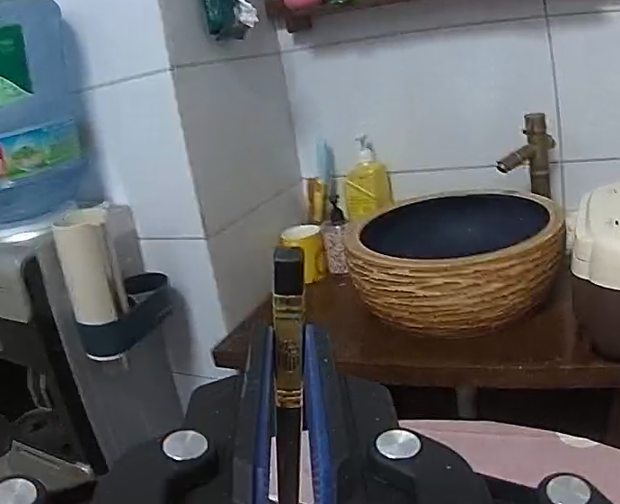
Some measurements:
Taking depth into account, the point at column 148, row 208 and the point at column 181, row 0 are 38.5 cm apart.
The distance of the point at column 573, row 319 from the point at column 299, row 21 is about 81.7 cm.
The depth of the point at column 148, row 208 is 98.9 cm.
Between the point at column 193, row 303 and the point at column 551, row 112, the distance is 80.5 cm.
From where the picture was taken, the point at column 551, row 112 is about 102.5 cm away.
Seen from the camera, the point at column 181, row 0 lies at a depth of 88.0 cm.
Between the point at column 573, row 319 and the point at column 193, row 303, the one closer to the camera is the point at column 573, row 319.
